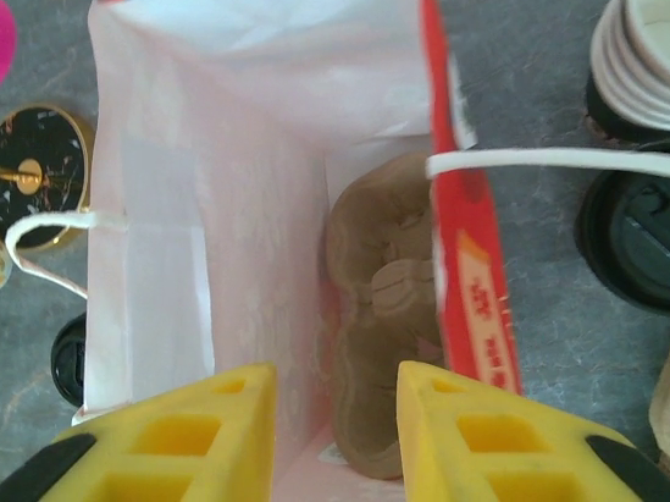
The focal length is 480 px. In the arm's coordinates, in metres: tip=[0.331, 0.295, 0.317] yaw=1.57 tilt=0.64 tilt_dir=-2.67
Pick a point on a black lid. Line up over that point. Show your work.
Black lid: pixel (655, 238)
Spot straight below the gripper: (461, 288)
Error right in the image ≈ 0.103 m
Error up in the image ≈ 0.033 m
Image right, in the arm's axes = (cos(yaw), sin(yaw)) = (cos(1.57), sin(1.57)) = (0.001, 1.000)
Image up, in the arm's axes = (-sin(yaw), cos(yaw)) = (-1.000, 0.001)
Move = error right × image right + error up × image up = 0.103 × (0.001, 1.000) + 0.033 × (-1.000, 0.001) = (-0.033, 0.103) m
Target = tip + move = (0.331, 0.295) + (-0.033, 0.103) = (0.298, 0.398) m
Distance to move = √((-0.033)² + 0.103²) = 0.108 m
Lined up before moving (within 0.02 m)? 0.108 ≥ 0.02, so no
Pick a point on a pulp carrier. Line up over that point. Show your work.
Pulp carrier: pixel (381, 283)
Spot straight below the gripper: (461, 288)
Error right in the image ≈ -0.044 m
Error up in the image ≈ 0.007 m
Image right, in the arm's axes = (cos(yaw), sin(yaw)) = (cos(1.57), sin(1.57)) = (0.001, 1.000)
Image up, in the arm's axes = (-sin(yaw), cos(yaw)) = (-1.000, 0.001)
Move = error right × image right + error up × image up = -0.044 × (0.001, 1.000) + 0.007 × (-1.000, 0.001) = (-0.007, -0.044) m
Target = tip + move = (0.331, 0.295) + (-0.007, -0.044) = (0.324, 0.251) m
Distance to move = √((-0.007)² + (-0.044)²) = 0.045 m
Lined up before moving (within 0.02 m)? 0.045 ≥ 0.02, so no
